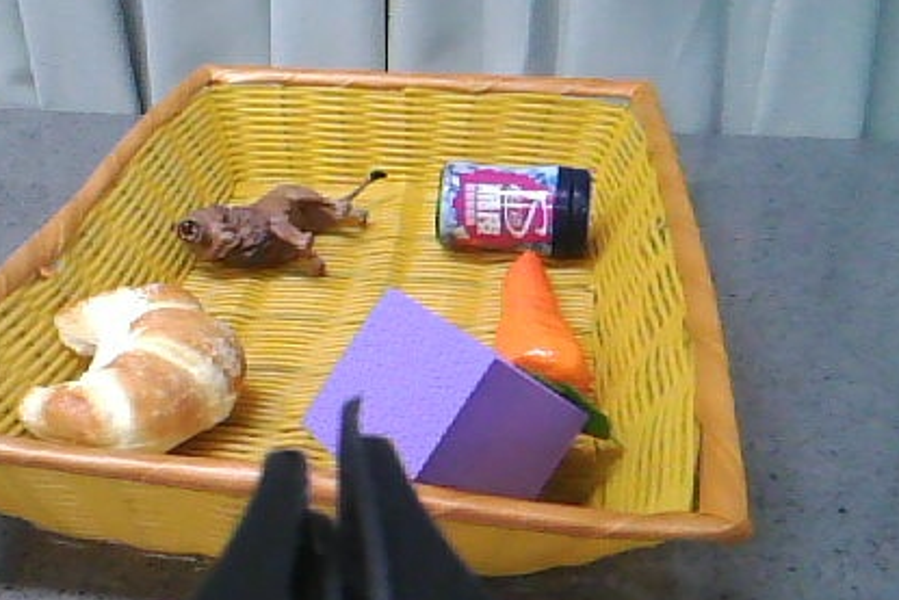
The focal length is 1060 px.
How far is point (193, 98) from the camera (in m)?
0.646
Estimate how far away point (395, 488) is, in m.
0.100
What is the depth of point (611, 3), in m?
0.734
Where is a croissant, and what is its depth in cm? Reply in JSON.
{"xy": [161, 380], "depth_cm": 40.7}
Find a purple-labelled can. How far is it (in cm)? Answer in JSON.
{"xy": [494, 206], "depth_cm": 55.4}
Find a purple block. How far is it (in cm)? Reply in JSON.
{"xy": [471, 423], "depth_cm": 34.1}
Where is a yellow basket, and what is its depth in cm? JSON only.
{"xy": [239, 131], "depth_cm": 66.9}
